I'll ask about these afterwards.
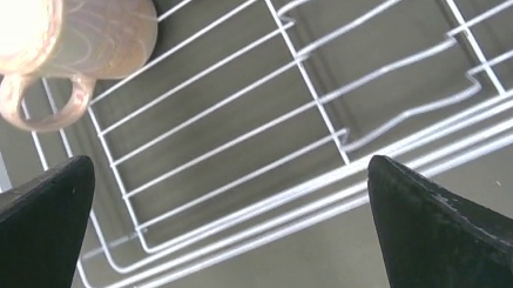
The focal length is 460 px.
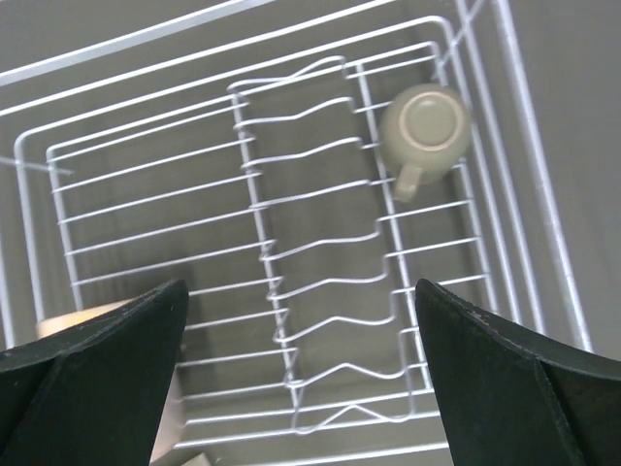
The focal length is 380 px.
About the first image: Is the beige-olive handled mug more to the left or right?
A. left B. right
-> A.
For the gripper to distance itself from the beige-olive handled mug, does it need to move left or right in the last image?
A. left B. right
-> A.
